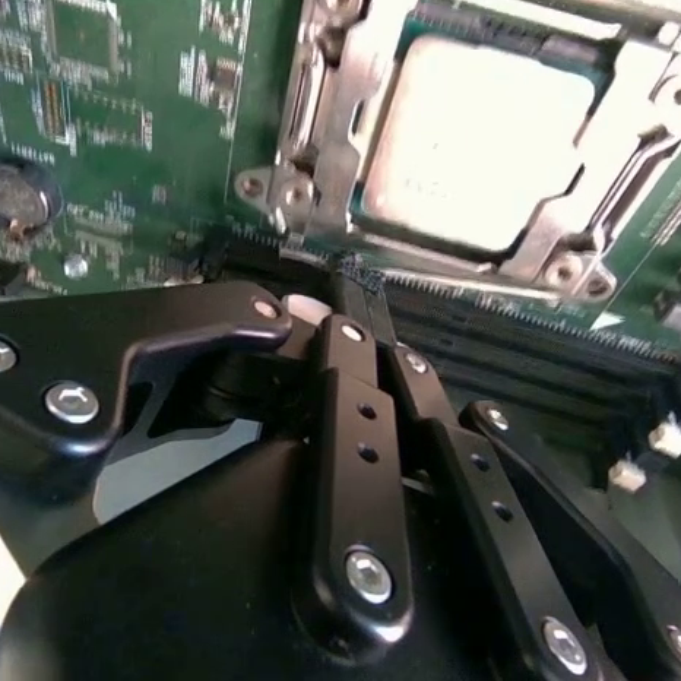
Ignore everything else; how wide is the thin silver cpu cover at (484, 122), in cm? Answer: Approximately 4.2 centimeters.
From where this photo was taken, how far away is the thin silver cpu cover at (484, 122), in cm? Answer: Approximately 12.1 centimeters.
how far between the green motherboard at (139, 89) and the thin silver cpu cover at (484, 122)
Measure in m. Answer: Approximately 0.082 meters.
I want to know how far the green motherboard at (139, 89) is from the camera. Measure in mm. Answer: Approximately 140 millimeters.
